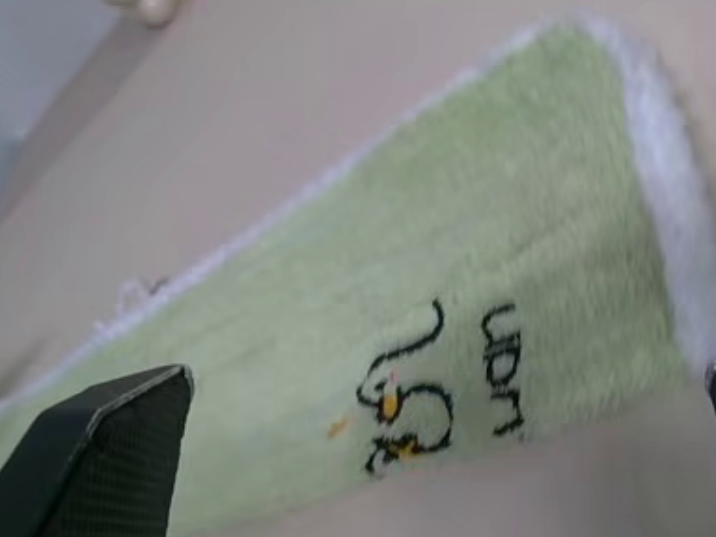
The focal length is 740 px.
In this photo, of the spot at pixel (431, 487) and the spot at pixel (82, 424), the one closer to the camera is the spot at pixel (82, 424).
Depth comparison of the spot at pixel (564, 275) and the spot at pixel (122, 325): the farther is the spot at pixel (122, 325).
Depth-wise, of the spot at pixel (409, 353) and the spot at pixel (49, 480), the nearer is the spot at pixel (49, 480).
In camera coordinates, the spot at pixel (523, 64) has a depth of 19.7 centimetres.
